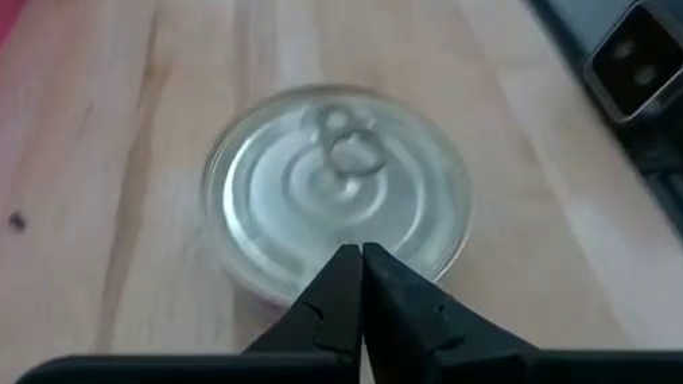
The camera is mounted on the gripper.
**What's the z-distance of point (163, 116) from the camera in millimetres?**
218 mm.

**Is point (92, 105) nearer to the camera than point (563, 86), or the other way round?**
Point (92, 105).

**What's the straight distance from point (163, 116) over to point (504, 74) in millimetres?**
195 mm.

**Point (504, 74) is how far from the camera in millimetres?**
262 mm.

**Work out how far point (298, 30) is from the camera's viewpoint. In millimetres, please.**
270 mm.

**Need depth of point (503, 107) from the camera. In millimetres, please.**
245 mm.

**Please tell me the depth of point (105, 325) as seen from the camera. In millimetres, please.**
156 mm.

